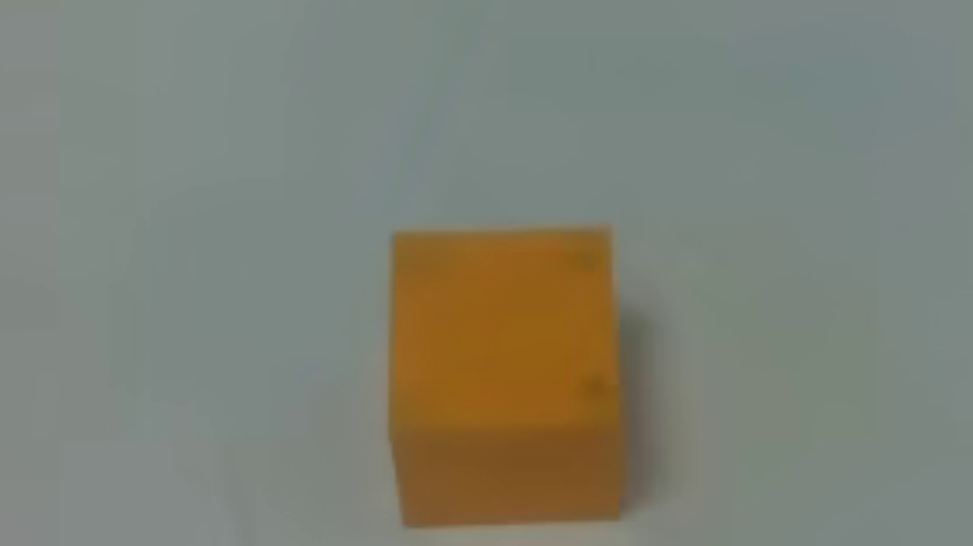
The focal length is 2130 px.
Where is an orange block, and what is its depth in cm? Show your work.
Location: (502, 316)
Edge pixels: (507, 232), (507, 523)
Span in pixels = 523 - 232 = 291 px
Physical span ≈ 5.3 cm
Distance from the camera = focal length × physical span / span in pixels = 2130 × 5.3 / 291 = 38.8 cm
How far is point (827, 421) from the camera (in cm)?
40.9
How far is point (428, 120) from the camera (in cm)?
45.3
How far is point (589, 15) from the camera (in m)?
0.47
